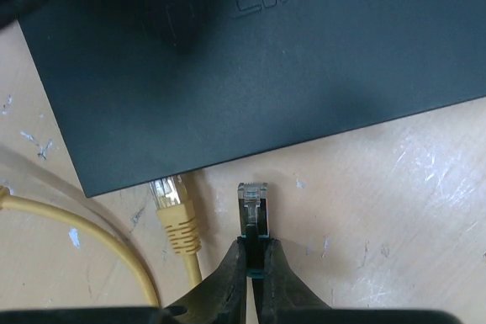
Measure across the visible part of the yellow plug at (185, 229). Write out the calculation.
Actual span: about 1.3 cm
Opposite edges: (167, 235), (197, 227)
Apparent span = sqrt((197 - 167)^2 + (235 - 227)^2) = 31 px
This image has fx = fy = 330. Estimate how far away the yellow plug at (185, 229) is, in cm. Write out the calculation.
Distance = focal length * actual span / apparent span = 330 * 1.3 / 31 = 13.8 cm
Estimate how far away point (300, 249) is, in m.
0.148
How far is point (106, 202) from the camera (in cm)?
15.6
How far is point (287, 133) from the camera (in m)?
0.112
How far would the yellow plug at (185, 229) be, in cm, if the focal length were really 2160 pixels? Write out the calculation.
Distance = focal length * actual span / apparent span = 2160 * 1.3 / 31 = 90.6 cm
